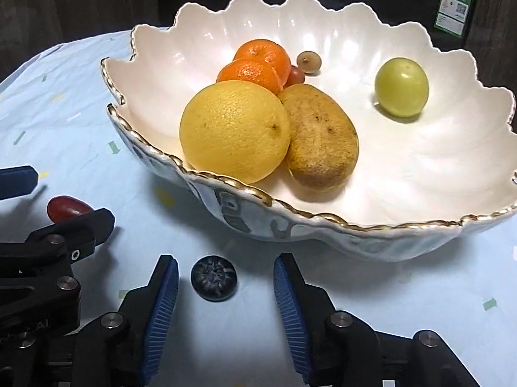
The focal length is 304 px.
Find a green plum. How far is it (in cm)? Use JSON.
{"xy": [402, 86], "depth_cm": 19.4}
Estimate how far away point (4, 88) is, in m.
0.281
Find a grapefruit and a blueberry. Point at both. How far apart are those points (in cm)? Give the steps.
Grapefruit: at (234, 130), depth ≈ 13.3 cm
Blueberry: at (213, 279), depth ≈ 13.1 cm
Gap across the image ≈ 6.7 cm
Depth gap = 13.3 - 13.1 = 0.2 cm
Distance = √(gap across the image² + depth gap²) = √(6.7² + 0.2²) = 6.7 cm
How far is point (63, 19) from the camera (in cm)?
45.3
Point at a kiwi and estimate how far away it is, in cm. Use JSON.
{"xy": [323, 136], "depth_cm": 15.3}
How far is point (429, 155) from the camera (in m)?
0.183
